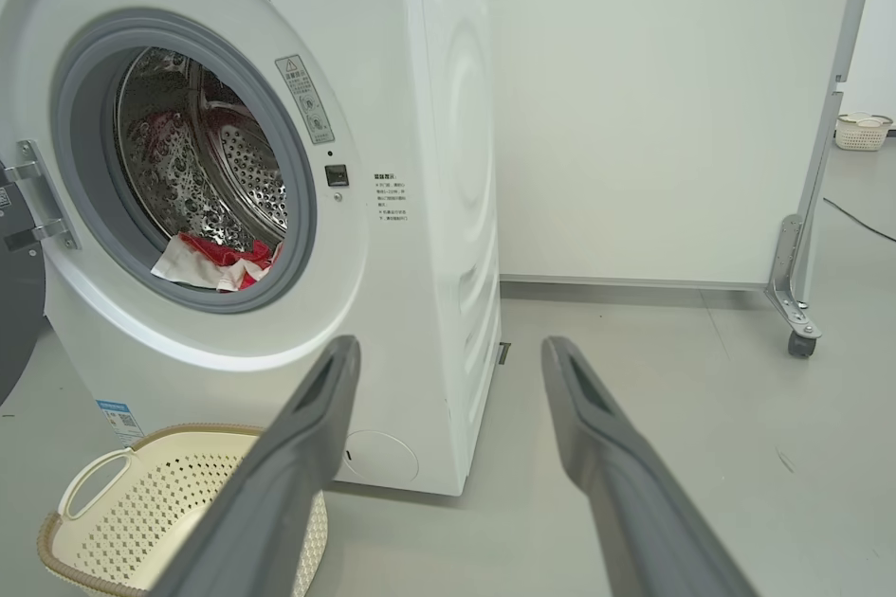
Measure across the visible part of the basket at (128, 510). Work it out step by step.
True span: about 23.0 cm
Endpoints: (76, 585), (189, 424)
Span in pixels = sqrt((189 - 76)^2 + (585 - 424)^2) = 197 px
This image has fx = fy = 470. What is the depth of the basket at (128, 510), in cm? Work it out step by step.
Depth = focal length * true span / span in pixels = 470 * 23.0 / 197 = 54.9 cm
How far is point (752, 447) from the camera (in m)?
0.725
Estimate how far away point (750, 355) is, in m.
0.933
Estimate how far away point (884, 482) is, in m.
0.642
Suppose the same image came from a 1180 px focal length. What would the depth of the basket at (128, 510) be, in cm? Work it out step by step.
Depth = focal length * true span / span in pixels = 1180 * 23.0 / 197 = 137.8 cm
